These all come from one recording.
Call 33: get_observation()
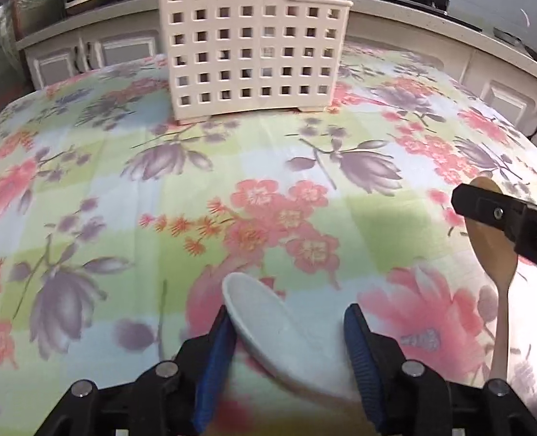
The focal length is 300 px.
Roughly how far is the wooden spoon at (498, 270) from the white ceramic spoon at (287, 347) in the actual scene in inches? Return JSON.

{"value_in": 4.8}

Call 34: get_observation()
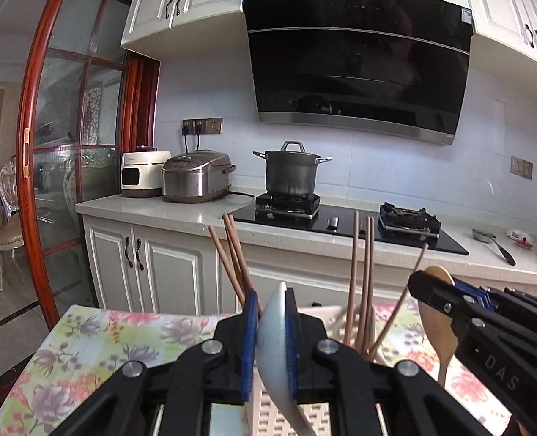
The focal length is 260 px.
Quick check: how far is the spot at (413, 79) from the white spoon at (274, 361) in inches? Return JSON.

{"value_in": 43.6}

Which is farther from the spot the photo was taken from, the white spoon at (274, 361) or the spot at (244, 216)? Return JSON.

{"value": "spot at (244, 216)"}

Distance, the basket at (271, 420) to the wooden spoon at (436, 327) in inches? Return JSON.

{"value_in": 7.0}

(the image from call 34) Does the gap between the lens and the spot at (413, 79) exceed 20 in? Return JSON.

{"value": true}

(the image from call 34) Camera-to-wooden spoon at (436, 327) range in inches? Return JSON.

{"value_in": 5.1}

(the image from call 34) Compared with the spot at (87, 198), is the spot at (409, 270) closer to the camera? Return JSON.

{"value": true}

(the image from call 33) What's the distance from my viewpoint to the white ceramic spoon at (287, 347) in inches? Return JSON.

{"value_in": 4.4}

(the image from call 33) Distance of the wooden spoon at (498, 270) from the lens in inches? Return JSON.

{"value_in": 5.0}

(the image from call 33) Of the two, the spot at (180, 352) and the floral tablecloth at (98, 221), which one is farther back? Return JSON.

{"value": "floral tablecloth at (98, 221)"}

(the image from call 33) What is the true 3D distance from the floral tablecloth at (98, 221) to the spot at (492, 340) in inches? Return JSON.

{"value_in": 9.5}

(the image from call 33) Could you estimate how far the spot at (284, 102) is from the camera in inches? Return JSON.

{"value_in": 9.8}

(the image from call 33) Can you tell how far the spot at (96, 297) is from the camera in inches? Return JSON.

{"value_in": 5.3}

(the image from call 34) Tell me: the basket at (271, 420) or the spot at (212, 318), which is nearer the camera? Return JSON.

{"value": "basket at (271, 420)"}

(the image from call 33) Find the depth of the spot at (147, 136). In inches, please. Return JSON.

{"value_in": 9.3}

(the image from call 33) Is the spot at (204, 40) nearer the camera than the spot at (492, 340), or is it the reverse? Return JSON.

{"value": "spot at (492, 340)"}

